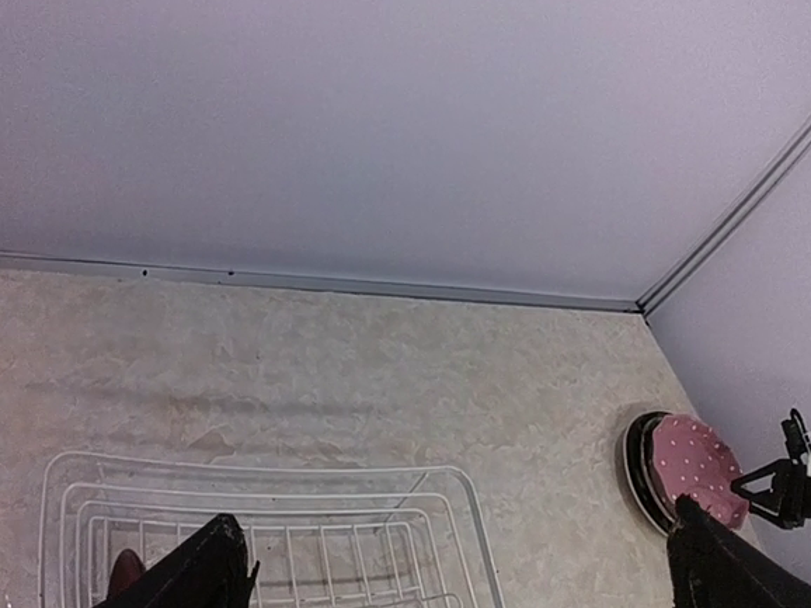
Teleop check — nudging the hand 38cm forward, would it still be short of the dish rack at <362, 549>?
No.

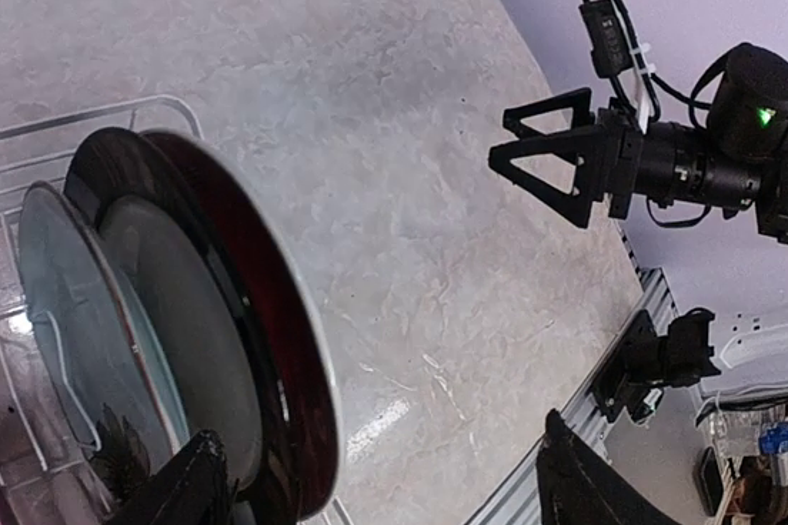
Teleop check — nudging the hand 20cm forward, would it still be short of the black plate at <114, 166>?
No.

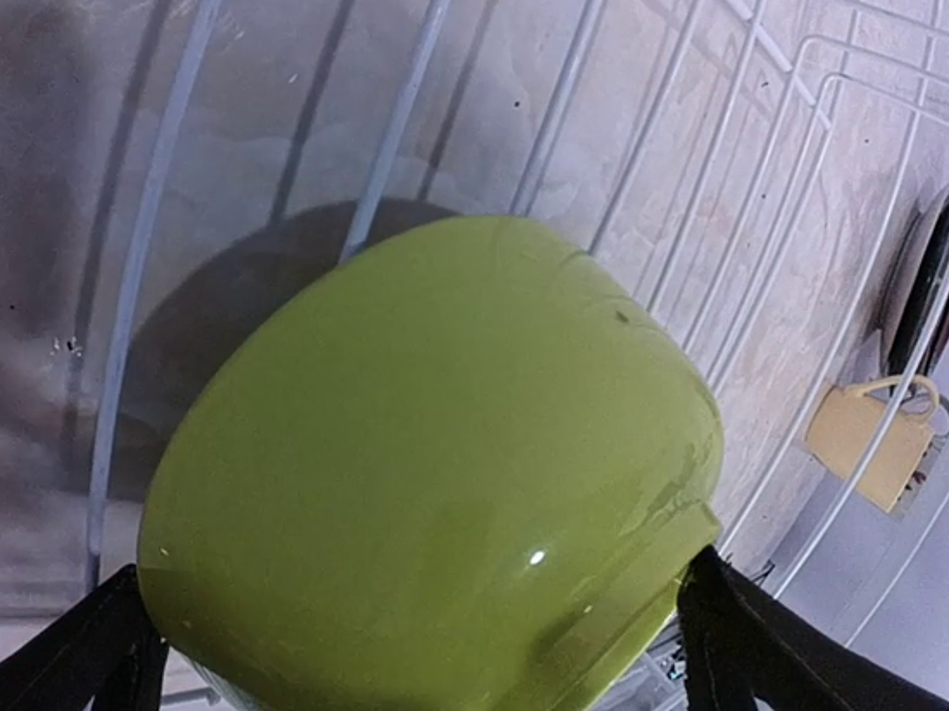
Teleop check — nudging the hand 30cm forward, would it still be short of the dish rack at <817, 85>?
No.

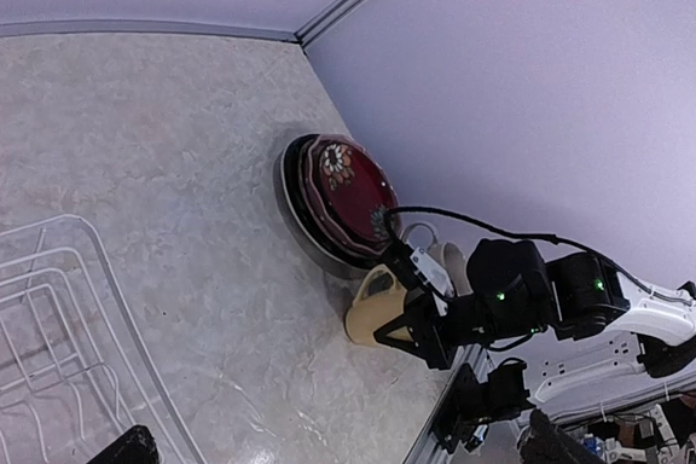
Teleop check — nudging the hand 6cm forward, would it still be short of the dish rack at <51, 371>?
Yes.

